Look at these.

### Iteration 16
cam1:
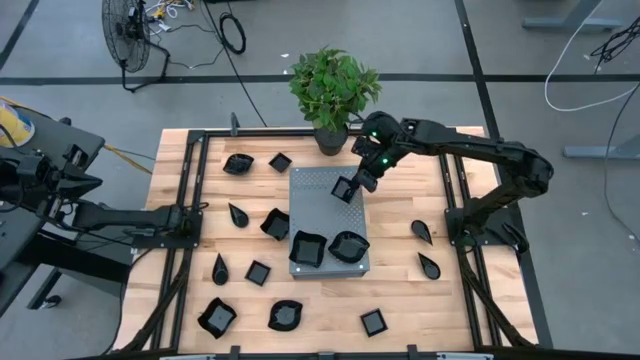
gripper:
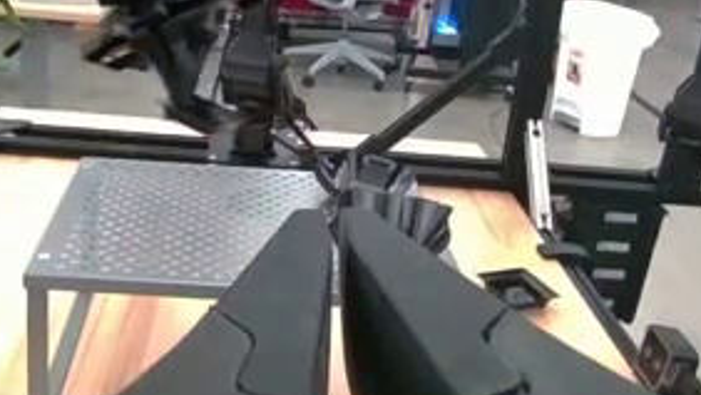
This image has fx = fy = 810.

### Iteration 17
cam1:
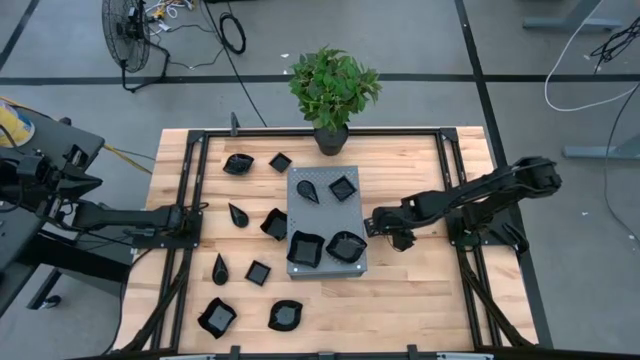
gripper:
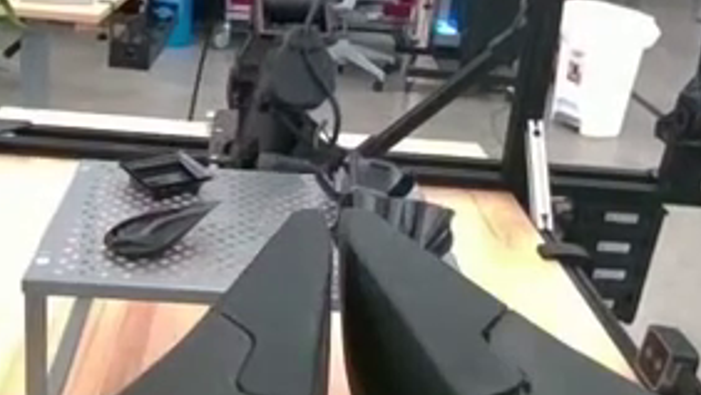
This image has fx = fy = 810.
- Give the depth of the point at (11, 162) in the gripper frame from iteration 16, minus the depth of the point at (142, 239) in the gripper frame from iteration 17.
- 42.3 centimeters
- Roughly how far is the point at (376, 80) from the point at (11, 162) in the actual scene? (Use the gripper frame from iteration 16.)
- 320.1 centimeters

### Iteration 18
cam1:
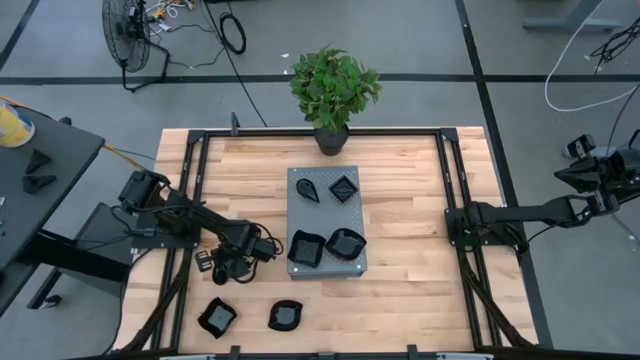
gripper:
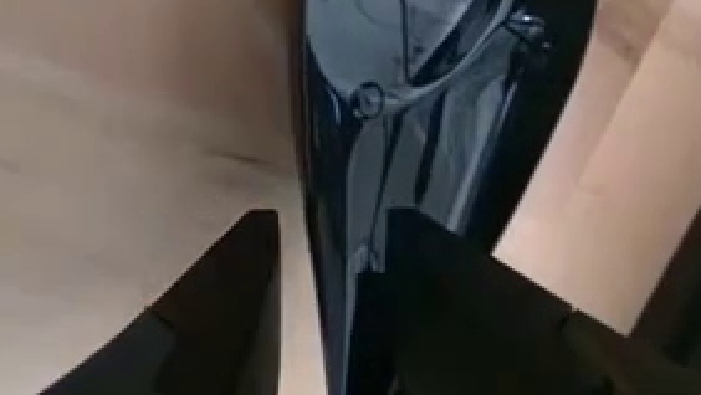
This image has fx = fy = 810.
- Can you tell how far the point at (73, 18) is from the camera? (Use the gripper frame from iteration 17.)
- 204.1 centimeters
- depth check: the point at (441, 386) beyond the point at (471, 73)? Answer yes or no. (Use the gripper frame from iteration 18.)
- No
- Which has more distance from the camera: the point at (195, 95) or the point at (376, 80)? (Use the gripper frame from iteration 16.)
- The point at (376, 80)
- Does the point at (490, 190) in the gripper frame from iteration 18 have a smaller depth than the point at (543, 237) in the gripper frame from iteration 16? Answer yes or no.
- Yes
